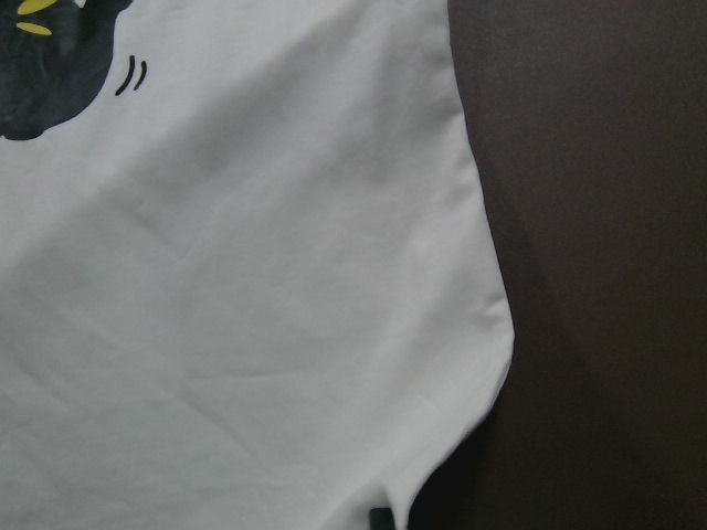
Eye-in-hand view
Is the camera more than 37 cm away from the spot at (x=411, y=212)? (yes/no)
No.
Is the camera more than 9 cm away from the spot at (x=488, y=467)? (yes/no)
Yes.
Is the camera more than 40 cm away from the spot at (x=267, y=314)? (yes/no)
No.
